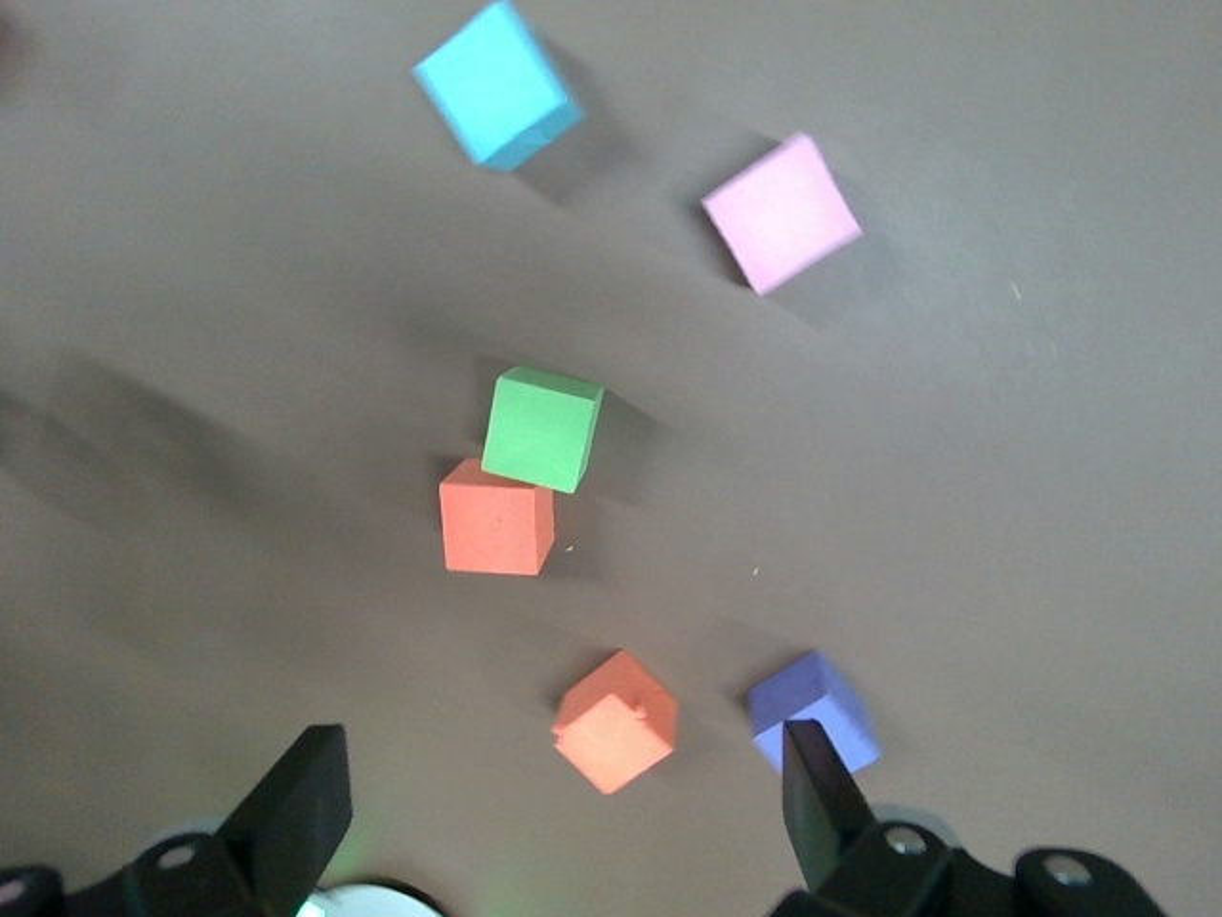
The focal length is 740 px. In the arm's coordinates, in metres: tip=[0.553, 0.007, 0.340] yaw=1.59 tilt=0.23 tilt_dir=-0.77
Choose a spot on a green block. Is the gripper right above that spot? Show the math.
Green block: pixel (545, 411)
Spot straight below the gripper: (677, 410)
Offset right in the image: about -0.075 m
Offset up in the image: about 0.010 m
Image right, in the arm's axes = (cos(yaw), sin(yaw)) = (cos(1.59), sin(1.59)) = (-0.019, 1.000)
Image up, in the arm's axes = (-sin(yaw), cos(yaw)) = (-1.000, -0.019)
Move = offset right * image right + offset up * image up = -0.075 * (-0.019, 1.000) + 0.010 * (-1.000, -0.019) = (-0.009, -0.075) m
Goal = tip + move = (0.553, 0.007) + (-0.009, -0.075) = (0.544, -0.068) m
Length of the move = sqrt((-0.009)^2 + (-0.075)^2) = 0.076 m
Lined up (within 0.02 m)? 0.076 >= 0.02, so no
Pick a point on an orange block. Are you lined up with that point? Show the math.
Orange block: pixel (617, 717)
Spot straight below the gripper: (677, 410)
Offset right in the image: about -0.035 m
Offset up in the image: about -0.198 m
Image right, in the arm's axes = (cos(yaw), sin(yaw)) = (cos(1.59), sin(1.59)) = (-0.019, 1.000)
Image up, in the arm's axes = (-sin(yaw), cos(yaw)) = (-1.000, -0.019)
Move = offset right * image right + offset up * image up = -0.035 * (-0.019, 1.000) + (-0.198) * (-1.000, -0.019) = (0.199, -0.031) m
Goal = tip + move = (0.553, 0.007) + (0.199, -0.031) = (0.752, -0.024) m
Length of the move = sqrt(0.199^2 + (-0.031)^2) = 0.201 m
Lined up (within 0.02 m)? 0.201 >= 0.02, so no
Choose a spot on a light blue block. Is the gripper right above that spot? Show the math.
Light blue block: pixel (493, 85)
Spot straight below the gripper: (677, 410)
Offset right in the image: about -0.095 m
Offset up in the image: about 0.189 m
Image right, in the arm's axes = (cos(yaw), sin(yaw)) = (cos(1.59), sin(1.59)) = (-0.019, 1.000)
Image up, in the arm's axes = (-sin(yaw), cos(yaw)) = (-1.000, -0.019)
Move = offset right * image right + offset up * image up = -0.095 * (-0.019, 1.000) + 0.189 * (-1.000, -0.019) = (-0.187, -0.099) m
Goal = tip + move = (0.553, 0.007) + (-0.187, -0.099) = (0.366, -0.092) m
Length of the move = sqrt((-0.187)^2 + (-0.099)^2) = 0.212 m
Lined up (within 0.02 m)? 0.212 >= 0.02, so no
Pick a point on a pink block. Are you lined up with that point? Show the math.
Pink block: pixel (783, 214)
Spot straight below the gripper: (677, 410)
Offset right in the image: about 0.058 m
Offset up in the image: about 0.120 m
Image right, in the arm's axes = (cos(yaw), sin(yaw)) = (cos(1.59), sin(1.59)) = (-0.019, 1.000)
Image up, in the arm's axes = (-sin(yaw), cos(yaw)) = (-1.000, -0.019)
Move = offset right * image right + offset up * image up = 0.058 * (-0.019, 1.000) + 0.120 * (-1.000, -0.019) = (-0.121, 0.056) m
Goal = tip + move = (0.553, 0.007) + (-0.121, 0.056) = (0.432, 0.063) m
Length of the move = sqrt((-0.121)^2 + 0.056^2) = 0.133 m
Lined up (within 0.02 m)? 0.133 >= 0.02, so no
